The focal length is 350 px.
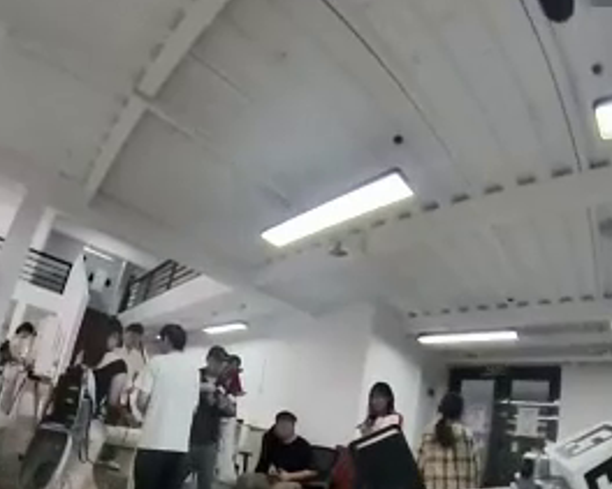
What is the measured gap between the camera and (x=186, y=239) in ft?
12.21

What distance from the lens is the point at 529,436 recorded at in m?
4.12

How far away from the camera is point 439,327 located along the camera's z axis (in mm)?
4325

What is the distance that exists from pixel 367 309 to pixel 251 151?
2.48 meters

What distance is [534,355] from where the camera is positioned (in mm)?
4462

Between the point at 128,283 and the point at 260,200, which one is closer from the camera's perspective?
the point at 260,200

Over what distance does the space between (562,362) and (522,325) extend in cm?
156.9

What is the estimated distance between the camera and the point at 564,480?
18.9cm

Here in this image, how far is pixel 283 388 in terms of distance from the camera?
4423 mm

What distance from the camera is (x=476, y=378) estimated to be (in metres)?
5.03

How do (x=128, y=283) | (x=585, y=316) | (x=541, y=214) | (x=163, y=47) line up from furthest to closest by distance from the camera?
(x=128, y=283), (x=585, y=316), (x=541, y=214), (x=163, y=47)

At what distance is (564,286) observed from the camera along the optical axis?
3217mm

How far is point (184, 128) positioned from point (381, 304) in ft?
10.19

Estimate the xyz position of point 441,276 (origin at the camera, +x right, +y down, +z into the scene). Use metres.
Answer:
(1.424, 0.292, 3.638)

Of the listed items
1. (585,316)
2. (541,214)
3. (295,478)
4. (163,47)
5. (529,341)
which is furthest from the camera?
(529,341)

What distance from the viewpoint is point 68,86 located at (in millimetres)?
2132

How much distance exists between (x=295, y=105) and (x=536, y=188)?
161.2 cm

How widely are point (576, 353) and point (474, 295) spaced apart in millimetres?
2010

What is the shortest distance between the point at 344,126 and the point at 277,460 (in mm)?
2894

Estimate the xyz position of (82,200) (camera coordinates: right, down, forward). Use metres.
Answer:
(-2.073, -0.529, 3.062)

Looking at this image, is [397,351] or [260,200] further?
[397,351]

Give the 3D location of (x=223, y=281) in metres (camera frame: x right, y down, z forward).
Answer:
(-0.924, 0.394, 3.903)

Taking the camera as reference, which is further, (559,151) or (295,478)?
(295,478)
